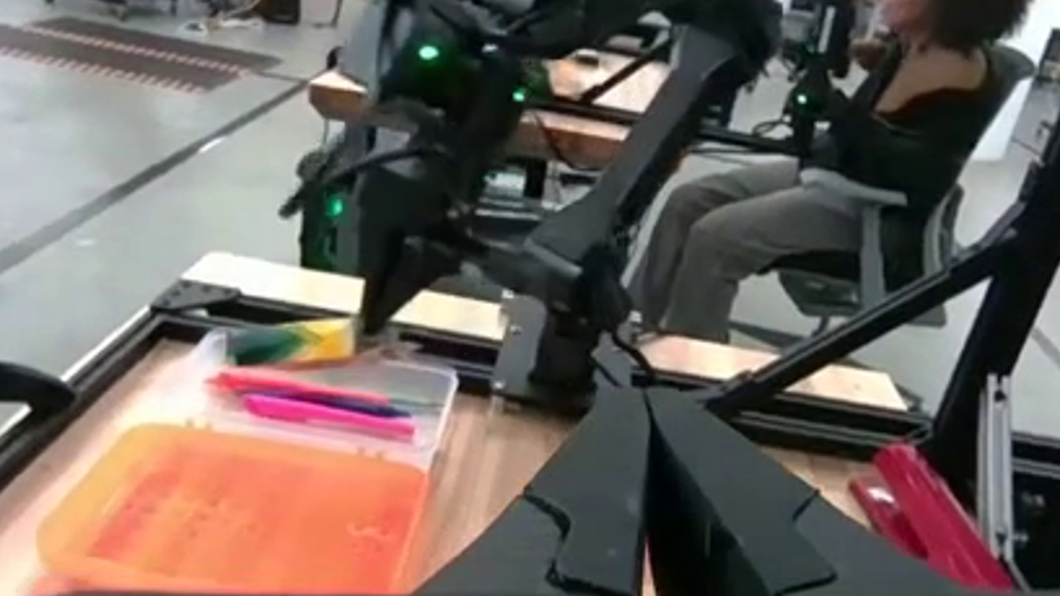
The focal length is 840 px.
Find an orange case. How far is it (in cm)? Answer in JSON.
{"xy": [203, 511], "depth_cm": 57.4}
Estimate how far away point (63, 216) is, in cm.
299.1
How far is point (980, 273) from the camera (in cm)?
70.4
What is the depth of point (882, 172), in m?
1.701
